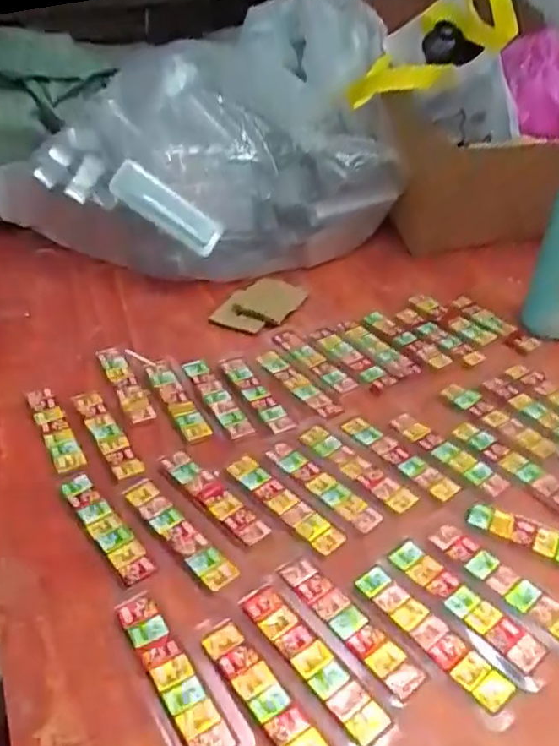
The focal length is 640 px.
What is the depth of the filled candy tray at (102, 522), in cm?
49.8
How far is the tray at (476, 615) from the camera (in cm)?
45.3
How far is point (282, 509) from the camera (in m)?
0.521
